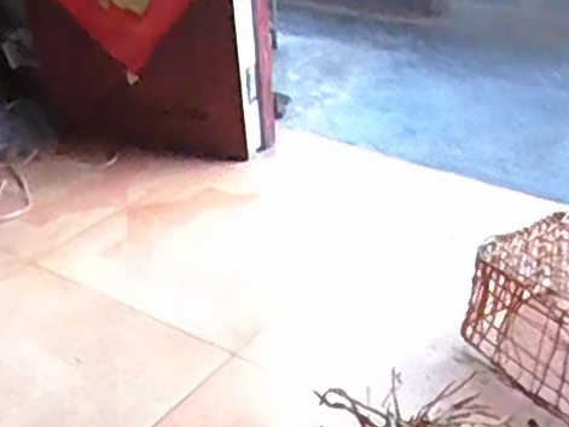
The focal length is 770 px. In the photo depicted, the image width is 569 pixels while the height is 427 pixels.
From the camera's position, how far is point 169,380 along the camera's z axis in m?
1.424

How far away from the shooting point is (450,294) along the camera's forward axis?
1.631 meters

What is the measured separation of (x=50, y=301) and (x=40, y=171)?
566 millimetres

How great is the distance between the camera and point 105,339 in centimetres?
154.0

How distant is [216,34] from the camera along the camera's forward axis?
1992 millimetres

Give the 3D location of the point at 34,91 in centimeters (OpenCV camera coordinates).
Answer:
(-73.4, -35.8, 232.0)

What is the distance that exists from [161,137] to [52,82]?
0.351m

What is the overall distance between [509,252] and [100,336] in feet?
2.656

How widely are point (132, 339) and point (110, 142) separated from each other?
0.978 metres

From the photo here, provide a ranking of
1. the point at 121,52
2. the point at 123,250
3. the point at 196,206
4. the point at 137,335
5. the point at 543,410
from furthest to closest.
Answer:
the point at 121,52 → the point at 196,206 → the point at 123,250 → the point at 137,335 → the point at 543,410

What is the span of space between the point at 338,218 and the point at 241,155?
1.422ft

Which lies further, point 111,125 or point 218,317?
point 111,125

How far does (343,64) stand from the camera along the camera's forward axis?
2.653 meters

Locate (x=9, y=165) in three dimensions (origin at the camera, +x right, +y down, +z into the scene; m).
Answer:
(-0.723, -0.126, 2.069)

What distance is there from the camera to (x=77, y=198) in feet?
6.402

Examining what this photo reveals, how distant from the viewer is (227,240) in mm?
1798

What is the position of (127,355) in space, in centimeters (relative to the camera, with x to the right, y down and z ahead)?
(-30.4, 27.5, 150.1)

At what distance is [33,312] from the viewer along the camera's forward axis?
160.0 cm

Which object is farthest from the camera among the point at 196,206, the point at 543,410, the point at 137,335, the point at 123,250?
the point at 196,206

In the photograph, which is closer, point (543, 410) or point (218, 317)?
point (543, 410)

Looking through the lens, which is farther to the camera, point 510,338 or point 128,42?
point 128,42

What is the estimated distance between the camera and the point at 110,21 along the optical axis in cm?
206.0

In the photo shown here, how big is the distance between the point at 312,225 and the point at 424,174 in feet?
1.060
